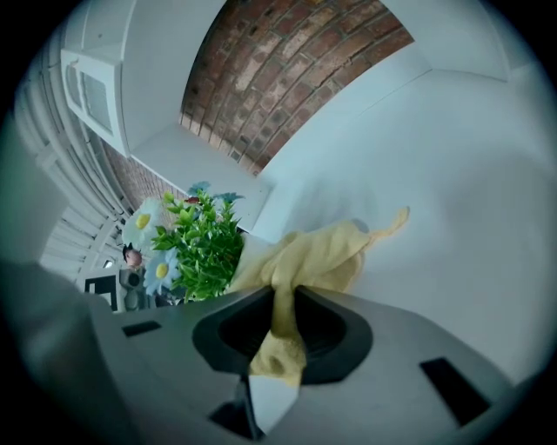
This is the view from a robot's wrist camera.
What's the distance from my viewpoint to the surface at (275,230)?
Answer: 29.9 cm
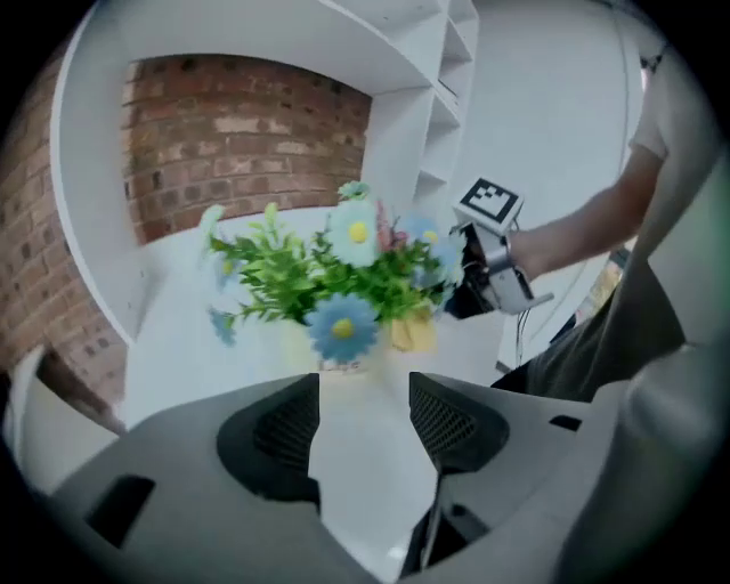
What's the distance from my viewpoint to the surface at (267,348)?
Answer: 19.5 cm
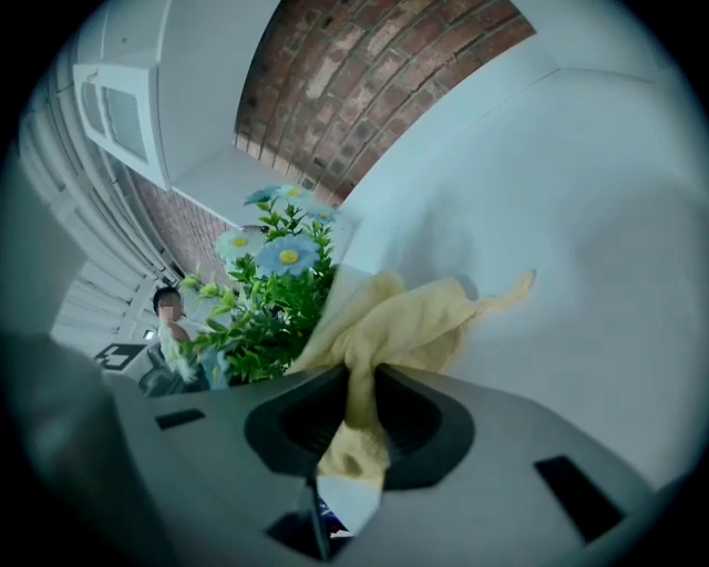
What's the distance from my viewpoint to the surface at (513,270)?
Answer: 9.6 cm
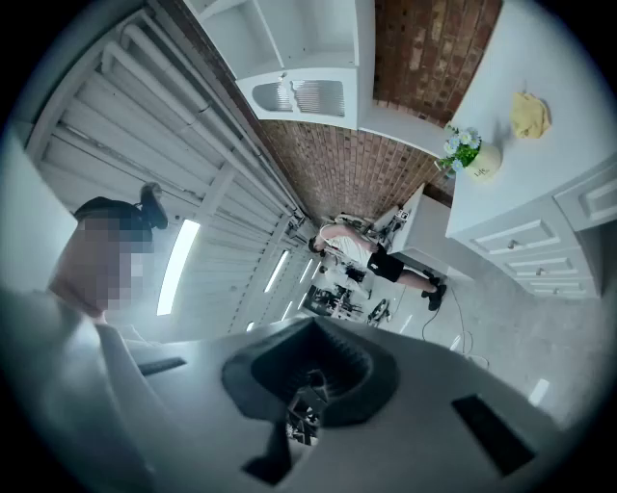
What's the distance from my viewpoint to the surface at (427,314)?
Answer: 126.3 cm
